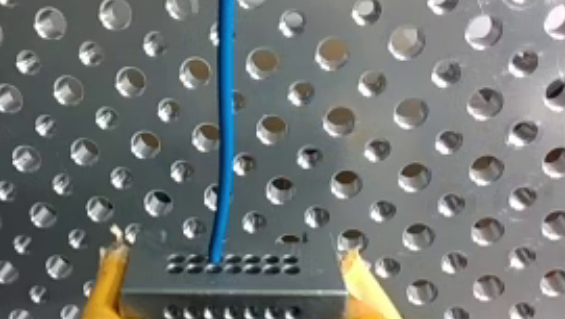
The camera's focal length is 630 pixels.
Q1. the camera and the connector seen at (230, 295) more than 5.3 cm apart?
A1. yep

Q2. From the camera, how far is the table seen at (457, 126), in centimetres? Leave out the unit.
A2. 18.7

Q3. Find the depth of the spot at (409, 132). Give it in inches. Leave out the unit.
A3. 7.4

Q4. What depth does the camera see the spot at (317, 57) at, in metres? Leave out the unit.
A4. 0.182

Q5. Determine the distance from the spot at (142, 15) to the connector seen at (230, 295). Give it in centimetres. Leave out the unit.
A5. 10.0

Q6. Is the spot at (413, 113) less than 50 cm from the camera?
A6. yep

